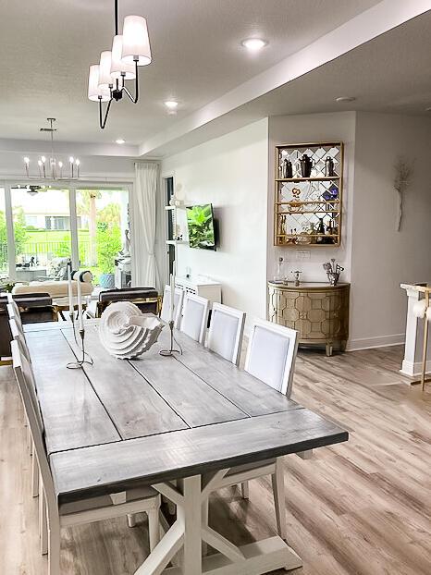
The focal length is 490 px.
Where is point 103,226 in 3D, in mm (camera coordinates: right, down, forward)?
(-2095, -1147, 9172)

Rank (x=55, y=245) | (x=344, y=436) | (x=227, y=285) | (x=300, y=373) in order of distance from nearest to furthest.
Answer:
1. (x=344, y=436)
2. (x=300, y=373)
3. (x=227, y=285)
4. (x=55, y=245)

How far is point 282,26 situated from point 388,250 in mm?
3074

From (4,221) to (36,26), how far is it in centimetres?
554

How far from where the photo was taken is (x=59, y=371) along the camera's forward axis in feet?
8.25

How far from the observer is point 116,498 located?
182 cm

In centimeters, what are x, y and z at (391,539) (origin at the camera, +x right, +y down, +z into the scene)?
(82, 117, 228)

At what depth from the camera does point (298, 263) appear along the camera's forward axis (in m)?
5.77

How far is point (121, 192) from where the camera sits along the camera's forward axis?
9312 millimetres

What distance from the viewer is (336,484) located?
9.08ft

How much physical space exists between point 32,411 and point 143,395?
52cm

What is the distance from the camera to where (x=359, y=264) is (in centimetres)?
555

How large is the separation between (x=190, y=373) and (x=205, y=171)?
5308mm

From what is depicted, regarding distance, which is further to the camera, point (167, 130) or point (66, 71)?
point (167, 130)

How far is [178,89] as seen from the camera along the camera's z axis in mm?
5027

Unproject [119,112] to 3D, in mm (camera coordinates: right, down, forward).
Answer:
(-1166, -2135, 5992)

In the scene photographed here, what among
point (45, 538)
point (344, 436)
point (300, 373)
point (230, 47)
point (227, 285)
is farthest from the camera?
point (227, 285)

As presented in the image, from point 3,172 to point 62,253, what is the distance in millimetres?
1661

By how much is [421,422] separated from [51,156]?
7.22m

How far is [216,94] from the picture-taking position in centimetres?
523

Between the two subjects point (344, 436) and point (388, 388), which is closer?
point (344, 436)

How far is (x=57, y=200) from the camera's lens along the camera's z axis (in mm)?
8797

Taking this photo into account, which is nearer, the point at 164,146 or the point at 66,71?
the point at 66,71
